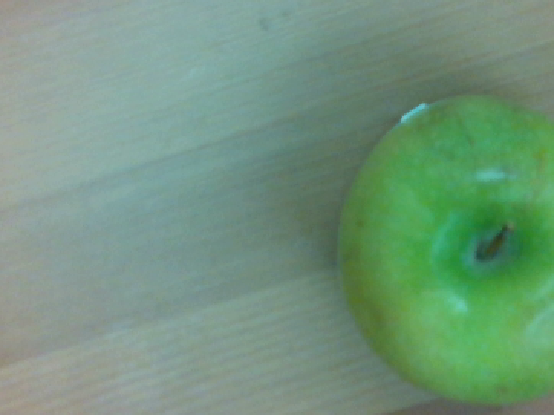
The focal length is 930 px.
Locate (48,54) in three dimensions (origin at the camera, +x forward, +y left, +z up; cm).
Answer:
(24.6, 6.0, 4.1)

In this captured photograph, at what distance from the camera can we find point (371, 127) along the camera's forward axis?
245 mm

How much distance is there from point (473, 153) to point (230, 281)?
0.08 meters

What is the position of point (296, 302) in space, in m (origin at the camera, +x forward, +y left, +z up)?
(0.251, -0.005, -0.025)

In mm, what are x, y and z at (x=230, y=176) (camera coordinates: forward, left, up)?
(248, 12, 8)

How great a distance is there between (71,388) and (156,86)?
0.274 feet

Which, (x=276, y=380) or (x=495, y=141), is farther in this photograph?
(x=276, y=380)

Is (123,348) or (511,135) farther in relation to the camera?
(123,348)

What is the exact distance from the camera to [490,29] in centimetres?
24.1

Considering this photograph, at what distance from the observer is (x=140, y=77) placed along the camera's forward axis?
24.6 centimetres

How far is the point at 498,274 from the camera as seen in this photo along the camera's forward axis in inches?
7.78

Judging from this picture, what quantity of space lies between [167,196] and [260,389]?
5.7cm

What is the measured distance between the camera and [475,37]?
241mm

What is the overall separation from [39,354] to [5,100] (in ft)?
0.22

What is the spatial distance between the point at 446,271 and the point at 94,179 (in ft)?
0.33

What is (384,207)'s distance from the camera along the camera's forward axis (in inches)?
7.99

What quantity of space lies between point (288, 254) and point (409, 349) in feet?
0.18

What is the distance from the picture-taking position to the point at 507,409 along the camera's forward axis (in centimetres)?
25.1

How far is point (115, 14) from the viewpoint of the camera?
0.24m

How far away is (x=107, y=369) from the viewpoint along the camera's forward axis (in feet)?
0.83

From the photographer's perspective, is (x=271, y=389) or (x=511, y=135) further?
(x=271, y=389)
